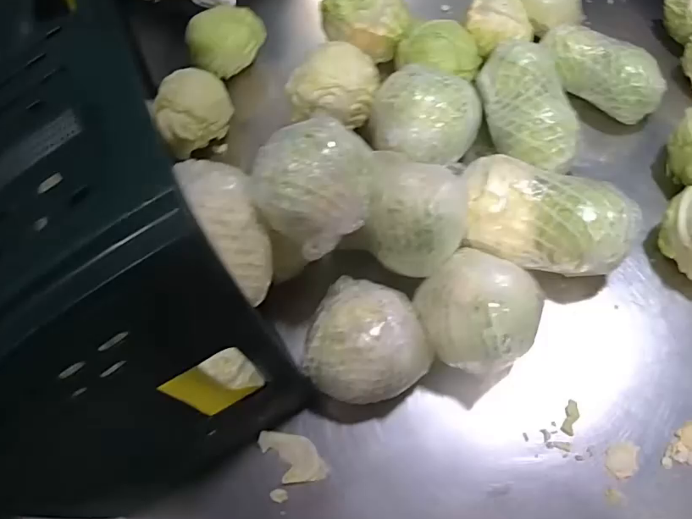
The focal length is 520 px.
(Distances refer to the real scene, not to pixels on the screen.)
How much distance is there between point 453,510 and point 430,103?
0.441 meters

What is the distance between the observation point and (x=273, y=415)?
20.70 inches

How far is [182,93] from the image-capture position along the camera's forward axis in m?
0.651

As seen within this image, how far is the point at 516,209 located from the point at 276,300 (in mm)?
291

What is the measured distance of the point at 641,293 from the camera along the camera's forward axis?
1.834ft

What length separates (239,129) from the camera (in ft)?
2.684

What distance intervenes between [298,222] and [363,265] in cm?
19.9

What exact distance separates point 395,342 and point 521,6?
521mm

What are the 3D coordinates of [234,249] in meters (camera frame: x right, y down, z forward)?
(-0.097, -0.008, 0.445)

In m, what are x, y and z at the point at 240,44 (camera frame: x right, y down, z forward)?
(-0.167, -0.311, 0.715)

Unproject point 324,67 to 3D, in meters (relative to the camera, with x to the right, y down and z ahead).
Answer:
(-0.033, -0.238, 0.622)

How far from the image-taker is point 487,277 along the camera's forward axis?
1.525ft

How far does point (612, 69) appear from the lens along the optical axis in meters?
0.599

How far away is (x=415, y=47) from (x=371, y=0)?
3.65 inches

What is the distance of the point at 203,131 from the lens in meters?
0.665

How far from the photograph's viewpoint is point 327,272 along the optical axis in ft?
2.078

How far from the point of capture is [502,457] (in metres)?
0.503
